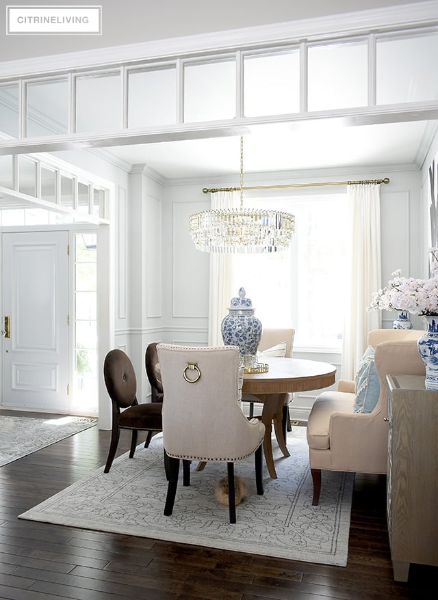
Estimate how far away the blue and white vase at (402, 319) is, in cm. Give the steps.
Endpoints: (392, 324), (412, 324)
Actual span ≈ 18.9 cm
Span in pixels = 412 − 392 = 20 px
Focal length ≈ 520 px
Distance from the camera = focal length × actual span / span in pixels = 520 × 18.9 / 20 = 491.4 cm
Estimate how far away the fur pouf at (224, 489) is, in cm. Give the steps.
Endpoints: (215, 490), (246, 490)
Actual span ≈ 20.5 cm
Span in pixels = 246 − 215 = 31 px
Distance from the camera = focal length × actual span / span in pixels = 520 × 20.5 / 31 = 343.9 cm
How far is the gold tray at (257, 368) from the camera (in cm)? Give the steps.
Endpoints: (243, 368), (268, 368)
Actual span ≈ 18.3 cm
Span in pixels = 268 − 243 = 25 px
Distance from the camera = focal length × actual span / span in pixels = 520 × 18.3 / 25 = 380.6 cm
